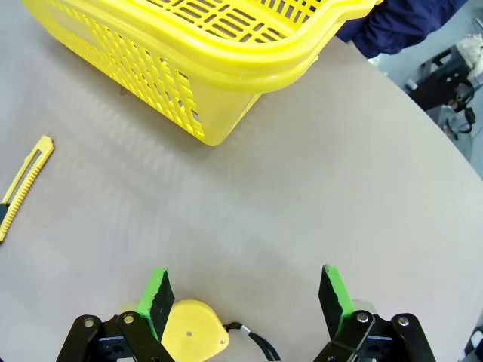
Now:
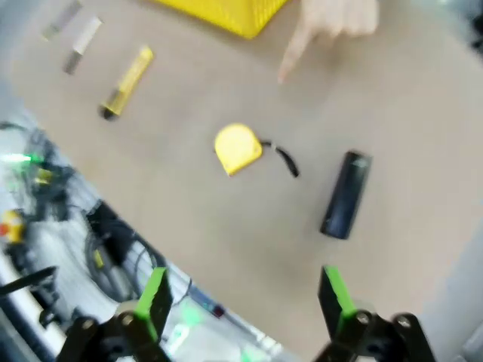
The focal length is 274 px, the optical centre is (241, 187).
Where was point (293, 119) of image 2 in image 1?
[272, 281]
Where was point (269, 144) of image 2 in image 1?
[236, 320]
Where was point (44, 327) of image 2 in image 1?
out of view
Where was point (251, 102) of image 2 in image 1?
[208, 253]
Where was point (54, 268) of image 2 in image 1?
out of view
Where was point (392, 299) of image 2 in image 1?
out of view
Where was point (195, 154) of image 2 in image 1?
hidden
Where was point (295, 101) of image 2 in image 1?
[275, 253]
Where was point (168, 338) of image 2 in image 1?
out of view
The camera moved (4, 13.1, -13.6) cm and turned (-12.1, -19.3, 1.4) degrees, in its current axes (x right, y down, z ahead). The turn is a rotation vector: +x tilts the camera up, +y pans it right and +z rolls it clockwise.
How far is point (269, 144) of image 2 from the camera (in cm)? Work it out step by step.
Same point in image 1: (236, 320)
Lens distortion: too large to triangulate
Depth by eye ≈ 37.8 cm
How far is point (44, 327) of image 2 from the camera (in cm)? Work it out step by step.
Same point in image 1: out of view, so can't triangulate
Depth by eye ≈ 59.7 cm
